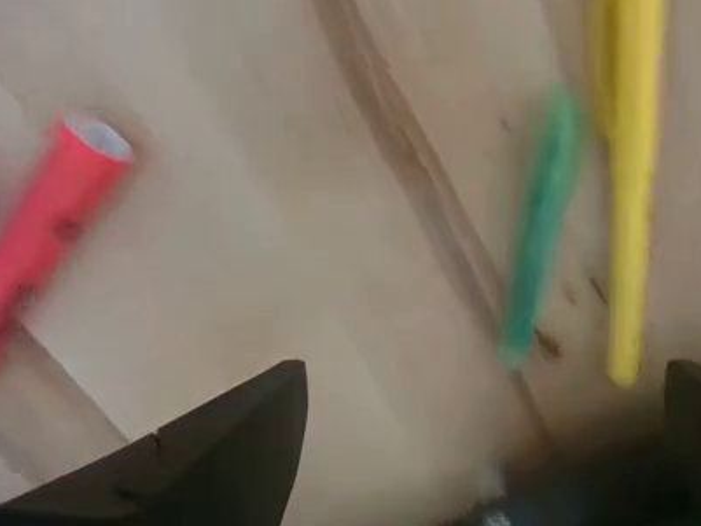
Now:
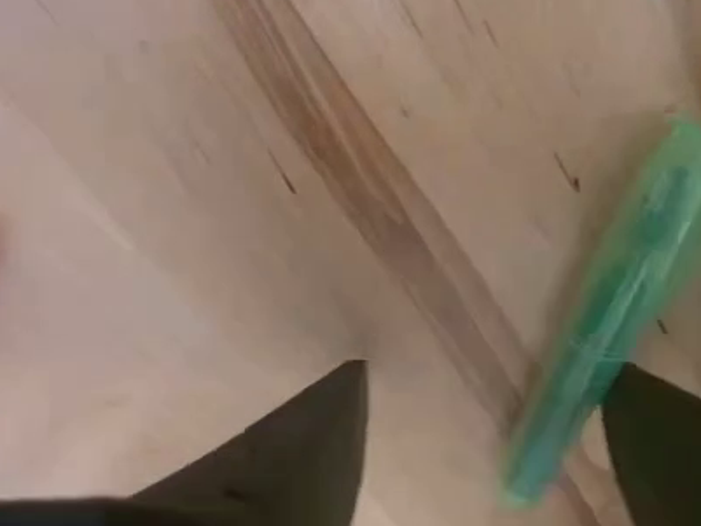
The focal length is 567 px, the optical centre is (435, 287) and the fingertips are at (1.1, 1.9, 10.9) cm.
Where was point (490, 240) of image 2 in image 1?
[460, 163]
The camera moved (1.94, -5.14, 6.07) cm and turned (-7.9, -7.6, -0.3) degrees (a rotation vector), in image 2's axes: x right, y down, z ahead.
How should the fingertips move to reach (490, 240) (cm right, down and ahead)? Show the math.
In image 1: (460, 163)
Lens distortion: small
Corrected for the turn = (460, 163) rotated by (7.9, 7.6, 0.3) degrees = (540, 76)
Parallax in y = 76 - 240 = -164 px
Pixels from centre = 76 - 287 = -211 px
Depth = (focal length · move down - pixels from centre · move ahead) / parallax = (567 · (-5.14) - (-211) · 6.07) / (-164) = (-2914.38 - (-1280.77)) / (-164) = -1633.61 / (-164) = 10.0 cm
Right of the camera = (x - centre x) · depth / focal length = (490 - 435) · 10.0 / 567 = 1.0 cm
Down from the camera = (y - centre y) · depth / focal length = (240 - 287) · 10.0 / 567 = -0.8 cm
From the fingertips = (right, down, depth) - fingertips = (1.0, -0.8, 10.0) - (1.1, 1.9, 10.9) = (-0.1, -2.7, -0.9) cm
Would closing now pinch that exact spot? no
